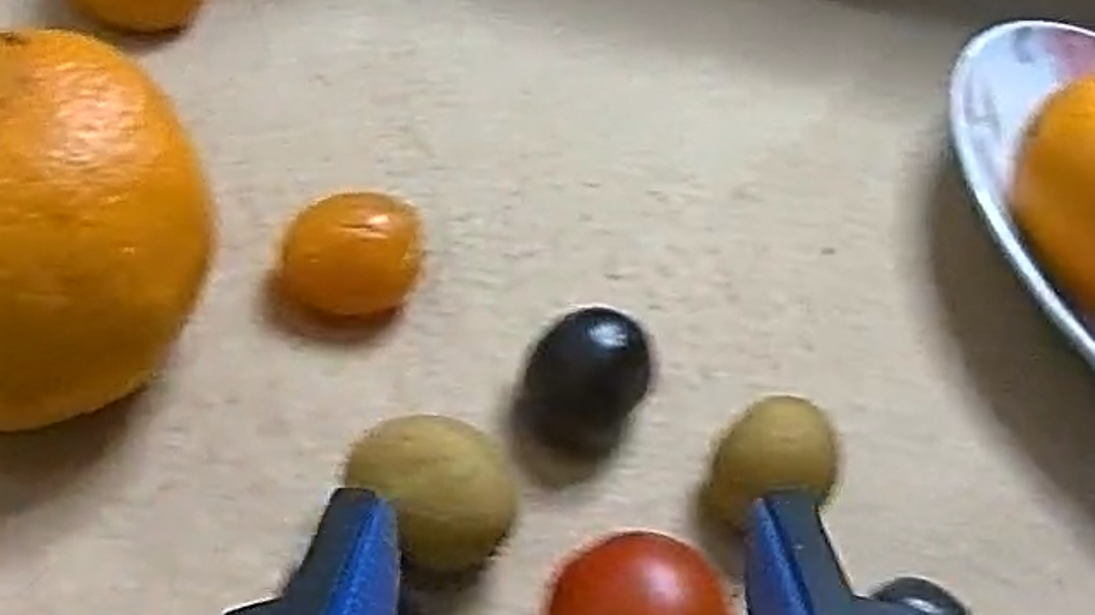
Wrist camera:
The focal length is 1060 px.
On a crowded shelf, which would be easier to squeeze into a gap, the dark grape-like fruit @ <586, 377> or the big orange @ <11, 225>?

the dark grape-like fruit

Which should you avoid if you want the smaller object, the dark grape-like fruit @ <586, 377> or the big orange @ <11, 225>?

the big orange

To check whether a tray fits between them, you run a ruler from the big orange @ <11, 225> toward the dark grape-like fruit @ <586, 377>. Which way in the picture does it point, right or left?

right

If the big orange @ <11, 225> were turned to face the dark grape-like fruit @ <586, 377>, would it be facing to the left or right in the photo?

right

